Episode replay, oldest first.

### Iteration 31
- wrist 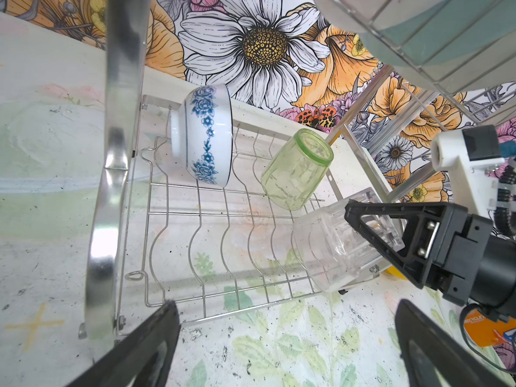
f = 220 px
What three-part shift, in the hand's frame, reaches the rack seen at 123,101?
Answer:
About 7.5 centimetres left, 7.6 centimetres up and 4.8 centimetres forward.

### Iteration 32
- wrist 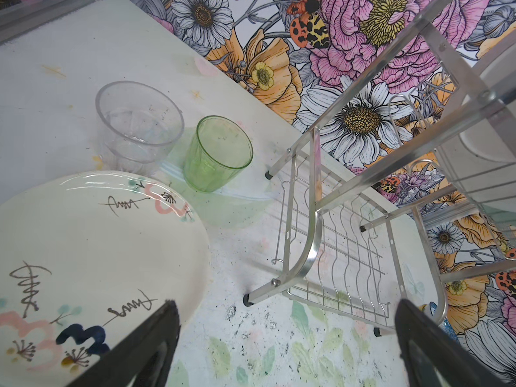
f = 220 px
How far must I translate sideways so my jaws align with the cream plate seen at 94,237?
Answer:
About 21.0 centimetres left.

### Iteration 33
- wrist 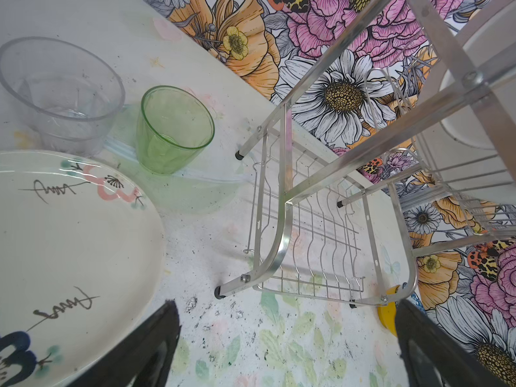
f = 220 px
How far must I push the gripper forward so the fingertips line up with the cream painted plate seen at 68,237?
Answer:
Something like 12.2 centimetres.
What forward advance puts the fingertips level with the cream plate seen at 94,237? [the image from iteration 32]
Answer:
I'd say 13.4 centimetres.
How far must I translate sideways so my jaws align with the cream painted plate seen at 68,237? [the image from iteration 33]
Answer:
22.4 centimetres left, roughly.
